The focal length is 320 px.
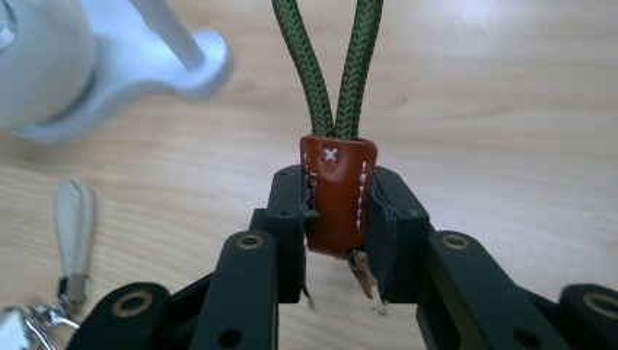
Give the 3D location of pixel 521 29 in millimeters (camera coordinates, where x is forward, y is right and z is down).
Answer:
(223, 151, -103)

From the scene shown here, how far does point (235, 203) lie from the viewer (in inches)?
8.79

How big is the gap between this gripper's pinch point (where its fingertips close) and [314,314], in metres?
0.106

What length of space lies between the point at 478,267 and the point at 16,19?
285 mm

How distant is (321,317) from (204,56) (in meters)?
0.215

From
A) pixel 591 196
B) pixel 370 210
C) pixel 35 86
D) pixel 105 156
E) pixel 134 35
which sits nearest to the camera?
pixel 370 210

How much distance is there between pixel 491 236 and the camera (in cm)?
18.0

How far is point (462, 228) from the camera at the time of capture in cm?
18.6

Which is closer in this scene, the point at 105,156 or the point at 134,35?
the point at 105,156

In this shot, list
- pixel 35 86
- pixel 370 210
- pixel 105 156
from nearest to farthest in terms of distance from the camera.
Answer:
pixel 370 210, pixel 35 86, pixel 105 156

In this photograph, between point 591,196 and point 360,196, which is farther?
point 591,196

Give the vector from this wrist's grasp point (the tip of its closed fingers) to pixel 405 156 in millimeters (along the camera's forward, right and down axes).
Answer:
(96, 55, -18)

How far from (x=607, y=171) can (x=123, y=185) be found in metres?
0.324

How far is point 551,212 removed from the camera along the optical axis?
0.585 feet

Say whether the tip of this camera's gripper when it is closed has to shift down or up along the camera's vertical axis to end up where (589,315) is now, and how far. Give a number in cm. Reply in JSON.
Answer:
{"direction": "down", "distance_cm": 1.8}

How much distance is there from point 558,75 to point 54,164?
395 millimetres

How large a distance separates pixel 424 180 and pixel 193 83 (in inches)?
7.51

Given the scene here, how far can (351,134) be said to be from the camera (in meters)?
0.092

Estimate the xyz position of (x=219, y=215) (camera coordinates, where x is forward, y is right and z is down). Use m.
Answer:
(0.223, -0.062, 0.028)

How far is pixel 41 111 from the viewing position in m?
0.235

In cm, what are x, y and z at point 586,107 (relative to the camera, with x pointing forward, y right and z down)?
(19.5, 17.2, -4.2)

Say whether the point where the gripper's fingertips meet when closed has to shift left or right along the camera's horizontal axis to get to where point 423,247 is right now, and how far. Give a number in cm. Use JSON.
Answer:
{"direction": "right", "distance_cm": 1.9}

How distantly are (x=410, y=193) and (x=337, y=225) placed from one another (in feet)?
0.074

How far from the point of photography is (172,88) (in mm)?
264

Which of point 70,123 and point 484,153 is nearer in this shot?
point 484,153

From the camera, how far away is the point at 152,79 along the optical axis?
0.267 m

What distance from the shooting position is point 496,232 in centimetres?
18.1
